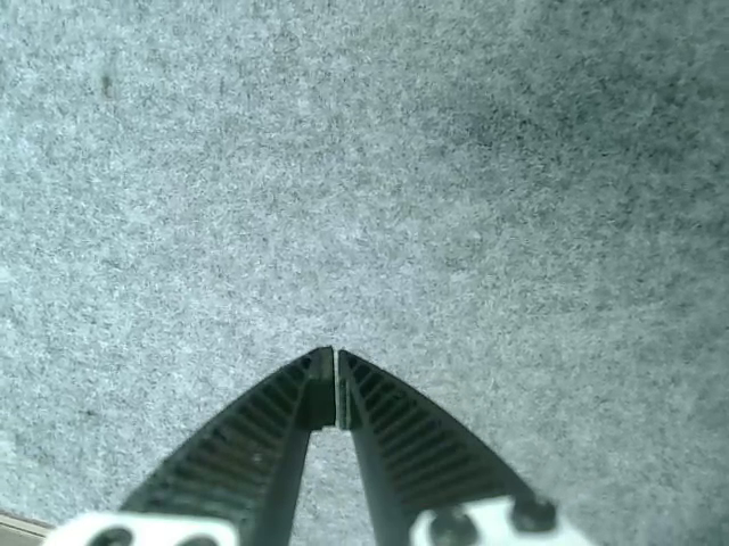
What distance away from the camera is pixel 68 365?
254 millimetres

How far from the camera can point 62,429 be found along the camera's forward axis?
0.264 metres

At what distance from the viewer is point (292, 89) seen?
0.686 feet

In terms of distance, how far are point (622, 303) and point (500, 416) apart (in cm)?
7.3

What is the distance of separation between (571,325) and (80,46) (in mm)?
238

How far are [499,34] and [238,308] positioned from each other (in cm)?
15.8

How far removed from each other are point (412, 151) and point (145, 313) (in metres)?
0.144

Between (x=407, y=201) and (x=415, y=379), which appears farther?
(x=415, y=379)

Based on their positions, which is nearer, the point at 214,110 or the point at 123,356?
the point at 214,110

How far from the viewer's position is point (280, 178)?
219 mm

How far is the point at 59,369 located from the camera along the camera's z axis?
255mm

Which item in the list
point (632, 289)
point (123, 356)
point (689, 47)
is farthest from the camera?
point (123, 356)

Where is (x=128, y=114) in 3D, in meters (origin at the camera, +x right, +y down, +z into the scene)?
(-0.100, -0.068, 0.219)

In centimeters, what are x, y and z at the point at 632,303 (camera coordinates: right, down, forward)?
(11.3, 1.2, 21.6)

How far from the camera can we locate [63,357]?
0.831 ft

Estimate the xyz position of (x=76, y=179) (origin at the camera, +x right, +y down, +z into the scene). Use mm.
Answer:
(-127, -42, 229)

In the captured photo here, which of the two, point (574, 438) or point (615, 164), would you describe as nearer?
point (615, 164)

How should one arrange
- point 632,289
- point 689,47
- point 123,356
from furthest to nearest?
point 123,356 → point 632,289 → point 689,47

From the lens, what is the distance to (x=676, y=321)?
0.216 m

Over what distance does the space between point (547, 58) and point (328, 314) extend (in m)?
0.137

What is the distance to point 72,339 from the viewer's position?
25.0 cm

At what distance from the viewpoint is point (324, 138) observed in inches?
8.38

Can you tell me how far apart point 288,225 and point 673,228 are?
0.158m
